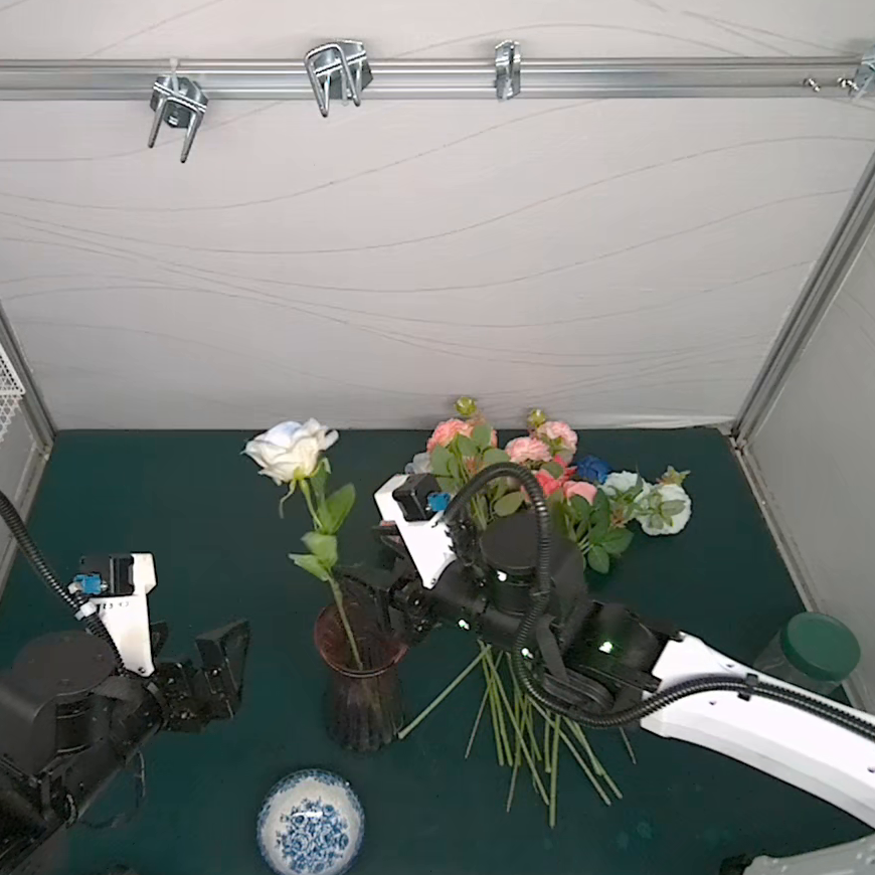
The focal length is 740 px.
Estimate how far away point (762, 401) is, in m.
1.212
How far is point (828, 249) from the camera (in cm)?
102.1
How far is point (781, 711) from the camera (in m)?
0.481
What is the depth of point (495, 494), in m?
1.082
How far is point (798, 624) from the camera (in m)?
0.891
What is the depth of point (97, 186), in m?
0.941
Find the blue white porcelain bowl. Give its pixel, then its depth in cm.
(312, 823), 83.1 cm
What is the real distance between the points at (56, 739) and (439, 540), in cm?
31.5
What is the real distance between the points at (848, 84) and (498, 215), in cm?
40.1
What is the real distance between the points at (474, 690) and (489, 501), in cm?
28.2
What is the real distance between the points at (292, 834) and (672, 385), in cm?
90.5
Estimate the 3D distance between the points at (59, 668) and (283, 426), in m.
0.312
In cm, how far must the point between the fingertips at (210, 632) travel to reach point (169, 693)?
10.2
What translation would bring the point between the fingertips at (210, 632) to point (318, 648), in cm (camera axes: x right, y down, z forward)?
8.9, 3.3, 9.2
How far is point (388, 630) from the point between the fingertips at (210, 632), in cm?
15.8
